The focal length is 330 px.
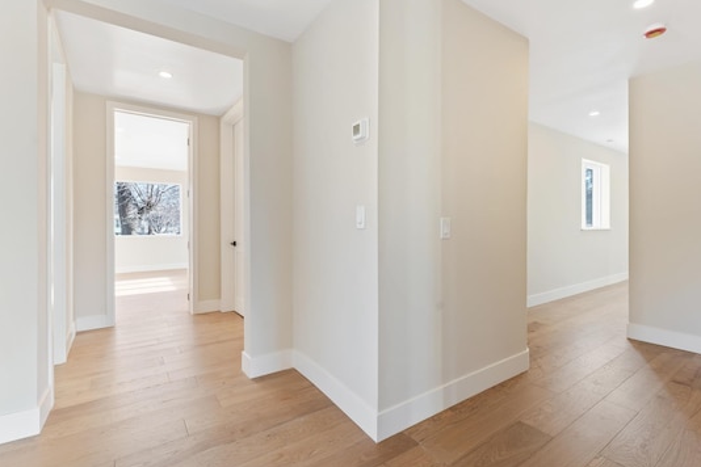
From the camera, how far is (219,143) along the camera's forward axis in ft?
14.3

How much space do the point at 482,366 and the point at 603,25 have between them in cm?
256

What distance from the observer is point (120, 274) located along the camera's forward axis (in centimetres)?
787

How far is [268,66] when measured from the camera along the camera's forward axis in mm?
2495

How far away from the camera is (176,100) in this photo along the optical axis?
3802mm

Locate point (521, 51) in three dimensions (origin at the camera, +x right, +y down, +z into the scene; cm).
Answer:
(129, -136, 232)

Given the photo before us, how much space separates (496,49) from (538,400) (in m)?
2.35

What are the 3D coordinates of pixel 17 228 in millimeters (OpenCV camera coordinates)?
(-1697, -26, 1809)

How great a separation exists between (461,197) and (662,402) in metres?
1.79

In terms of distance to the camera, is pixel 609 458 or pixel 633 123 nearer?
pixel 609 458

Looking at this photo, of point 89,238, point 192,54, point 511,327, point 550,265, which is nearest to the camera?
point 511,327

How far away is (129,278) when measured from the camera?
23.7ft

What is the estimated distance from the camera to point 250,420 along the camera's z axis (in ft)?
6.32

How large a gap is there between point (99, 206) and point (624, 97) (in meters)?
5.91

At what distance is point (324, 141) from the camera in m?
2.16

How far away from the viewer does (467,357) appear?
6.80ft

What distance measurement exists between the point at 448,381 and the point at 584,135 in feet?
15.9

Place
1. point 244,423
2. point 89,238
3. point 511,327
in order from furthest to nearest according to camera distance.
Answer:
point 89,238
point 511,327
point 244,423

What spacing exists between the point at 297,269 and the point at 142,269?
24.2 ft

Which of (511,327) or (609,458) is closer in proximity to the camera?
(609,458)

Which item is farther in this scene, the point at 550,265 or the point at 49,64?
the point at 550,265

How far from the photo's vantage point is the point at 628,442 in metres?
1.58

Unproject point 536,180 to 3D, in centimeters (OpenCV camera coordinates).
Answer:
(256, -73, 427)
